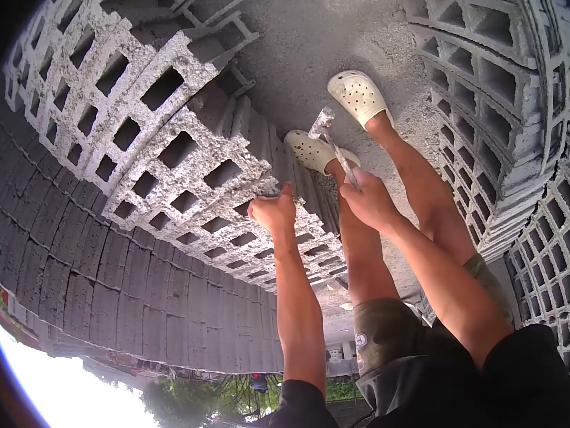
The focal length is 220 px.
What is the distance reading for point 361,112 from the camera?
50.0 centimetres

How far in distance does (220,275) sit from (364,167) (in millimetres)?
795

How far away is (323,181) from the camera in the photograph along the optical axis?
2.468 ft

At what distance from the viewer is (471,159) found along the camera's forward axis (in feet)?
1.368

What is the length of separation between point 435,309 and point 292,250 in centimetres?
26.0

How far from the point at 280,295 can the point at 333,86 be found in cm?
48.5

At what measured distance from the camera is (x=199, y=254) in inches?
24.48

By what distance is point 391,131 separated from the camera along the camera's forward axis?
0.505m

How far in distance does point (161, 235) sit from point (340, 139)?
60.7cm

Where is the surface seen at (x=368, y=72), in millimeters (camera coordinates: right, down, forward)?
(219, -387, 472)

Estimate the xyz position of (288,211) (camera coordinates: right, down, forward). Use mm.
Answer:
(6, -4, 396)

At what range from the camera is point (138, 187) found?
380mm

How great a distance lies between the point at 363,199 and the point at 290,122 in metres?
0.389

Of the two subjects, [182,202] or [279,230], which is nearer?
[279,230]

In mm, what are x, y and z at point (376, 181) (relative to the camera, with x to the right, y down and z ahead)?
(143, -50, 318)

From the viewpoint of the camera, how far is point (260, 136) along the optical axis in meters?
0.426

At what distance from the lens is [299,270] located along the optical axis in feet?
1.231

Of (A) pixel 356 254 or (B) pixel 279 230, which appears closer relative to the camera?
(B) pixel 279 230

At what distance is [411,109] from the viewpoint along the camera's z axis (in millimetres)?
546

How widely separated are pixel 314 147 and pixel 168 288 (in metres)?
0.727
